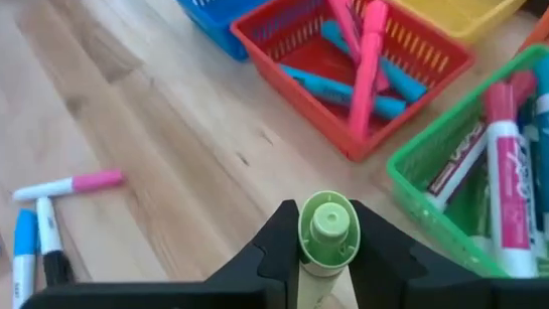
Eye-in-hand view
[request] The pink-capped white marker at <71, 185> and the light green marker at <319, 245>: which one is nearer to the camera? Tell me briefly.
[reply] The light green marker is nearer.
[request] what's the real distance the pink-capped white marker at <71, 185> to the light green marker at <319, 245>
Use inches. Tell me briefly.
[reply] Straight line: 9.8 in.
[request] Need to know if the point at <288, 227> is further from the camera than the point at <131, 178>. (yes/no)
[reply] no
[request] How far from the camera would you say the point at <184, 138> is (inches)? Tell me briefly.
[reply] Roughly 11.2 in.
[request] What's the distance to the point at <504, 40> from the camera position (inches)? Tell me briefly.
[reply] About 11.6 in.
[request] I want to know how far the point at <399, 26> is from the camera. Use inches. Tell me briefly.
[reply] About 10.1 in from the camera.
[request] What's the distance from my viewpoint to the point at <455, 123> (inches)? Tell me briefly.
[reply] Roughly 8.2 in from the viewpoint.
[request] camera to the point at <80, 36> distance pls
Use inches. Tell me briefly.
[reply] Maybe 14.4 in.
